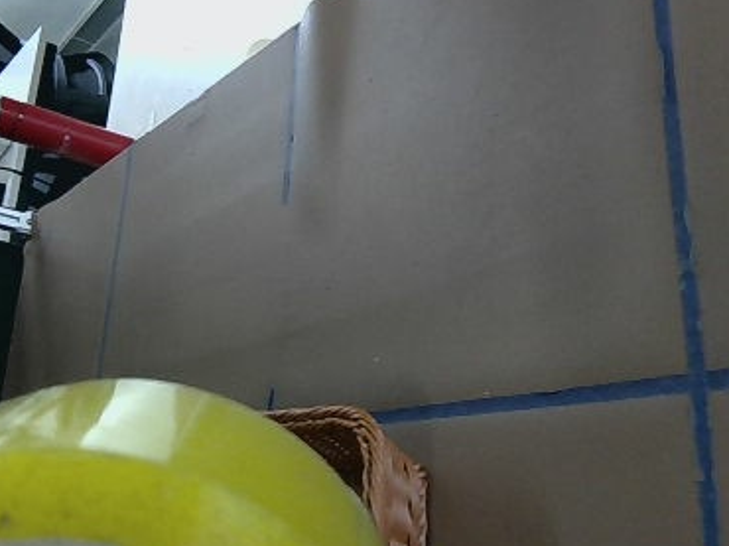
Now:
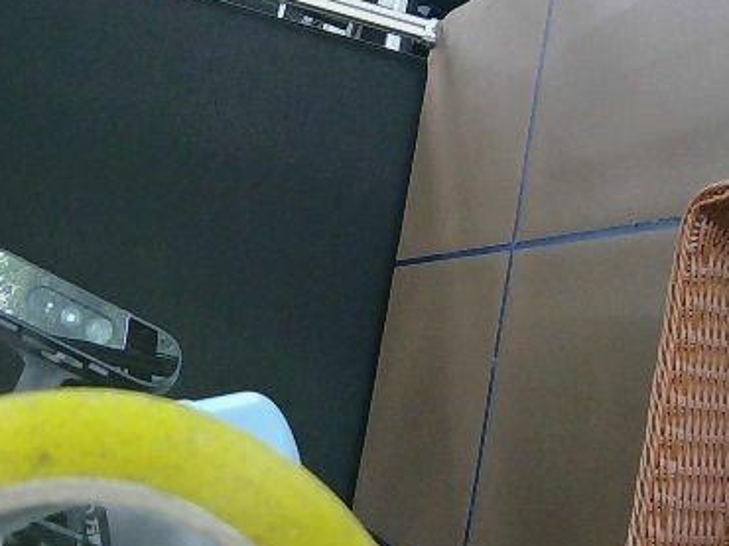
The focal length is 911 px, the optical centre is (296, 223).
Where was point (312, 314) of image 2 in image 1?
out of view
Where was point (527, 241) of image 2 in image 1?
hidden
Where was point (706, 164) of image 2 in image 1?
[228, 385]
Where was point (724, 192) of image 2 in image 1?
hidden
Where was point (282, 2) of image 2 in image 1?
out of view
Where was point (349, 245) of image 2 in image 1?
out of view
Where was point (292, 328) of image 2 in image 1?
out of view
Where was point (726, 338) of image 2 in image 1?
out of view
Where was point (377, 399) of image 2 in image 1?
out of view
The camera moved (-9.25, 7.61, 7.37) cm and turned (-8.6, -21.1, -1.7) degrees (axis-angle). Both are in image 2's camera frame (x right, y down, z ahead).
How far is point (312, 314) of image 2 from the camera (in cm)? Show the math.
In image 1: out of view, so can't triangulate
Depth by eye ≈ 142.0 cm
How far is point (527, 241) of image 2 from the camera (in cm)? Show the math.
In image 1: hidden, so can't triangulate
Depth by eye ≈ 103.9 cm
